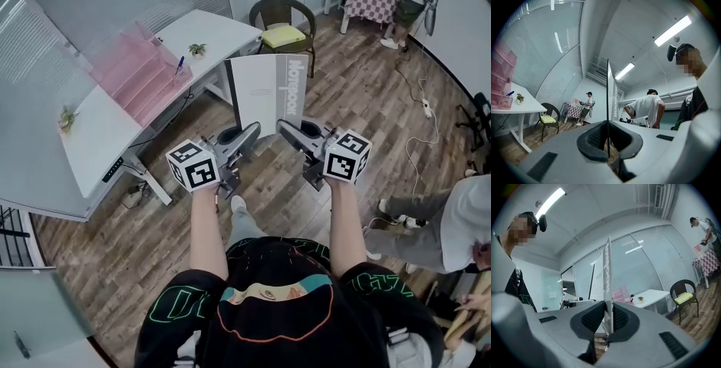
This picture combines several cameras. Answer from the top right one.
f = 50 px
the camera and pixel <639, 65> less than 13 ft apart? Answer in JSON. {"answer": true}
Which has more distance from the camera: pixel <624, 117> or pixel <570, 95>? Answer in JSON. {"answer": "pixel <624, 117>"}
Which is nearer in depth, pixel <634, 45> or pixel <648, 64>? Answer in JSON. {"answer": "pixel <634, 45>"}
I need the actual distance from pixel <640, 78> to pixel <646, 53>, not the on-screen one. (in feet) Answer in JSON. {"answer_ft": 4}
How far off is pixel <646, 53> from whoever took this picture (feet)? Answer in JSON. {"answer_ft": 5}
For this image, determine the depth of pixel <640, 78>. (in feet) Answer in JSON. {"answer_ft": 8}
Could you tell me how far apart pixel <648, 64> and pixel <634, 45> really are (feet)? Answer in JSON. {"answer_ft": 3}
